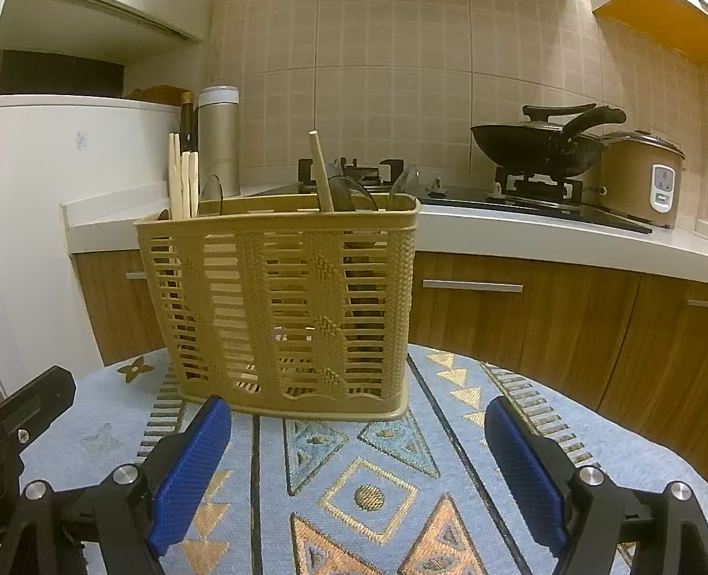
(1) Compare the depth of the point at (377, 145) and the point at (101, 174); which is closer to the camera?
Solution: The point at (101, 174).
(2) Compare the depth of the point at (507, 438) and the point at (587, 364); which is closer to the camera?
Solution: The point at (507, 438).
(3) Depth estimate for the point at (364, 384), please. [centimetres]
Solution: About 23 cm.
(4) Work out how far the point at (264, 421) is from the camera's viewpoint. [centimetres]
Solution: About 24 cm.
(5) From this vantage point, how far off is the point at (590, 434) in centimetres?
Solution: About 21 cm.
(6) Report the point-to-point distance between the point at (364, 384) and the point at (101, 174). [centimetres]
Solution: About 71 cm.
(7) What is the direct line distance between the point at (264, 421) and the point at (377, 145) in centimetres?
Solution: About 89 cm.
